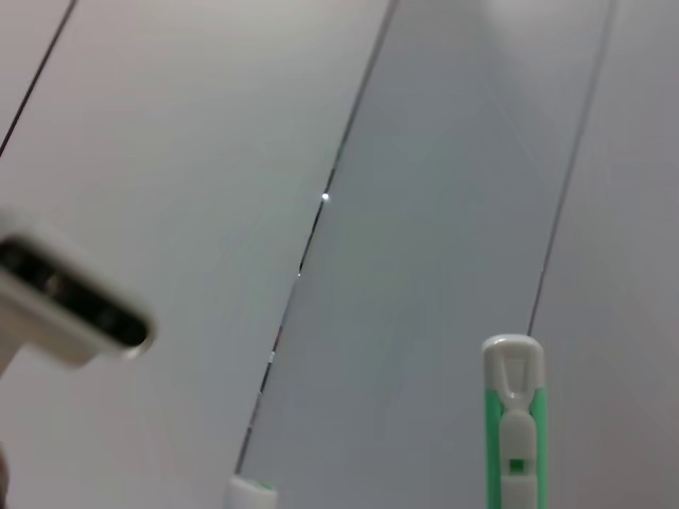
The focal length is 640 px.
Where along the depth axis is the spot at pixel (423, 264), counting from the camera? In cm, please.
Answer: The depth is 75 centimetres.
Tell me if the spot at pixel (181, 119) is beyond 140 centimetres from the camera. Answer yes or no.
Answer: No
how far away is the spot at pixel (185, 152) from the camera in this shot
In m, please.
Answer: Roughly 0.82 metres.
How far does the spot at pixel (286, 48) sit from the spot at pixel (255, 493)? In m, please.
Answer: About 0.68 metres apart.
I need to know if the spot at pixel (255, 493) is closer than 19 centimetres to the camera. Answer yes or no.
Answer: No
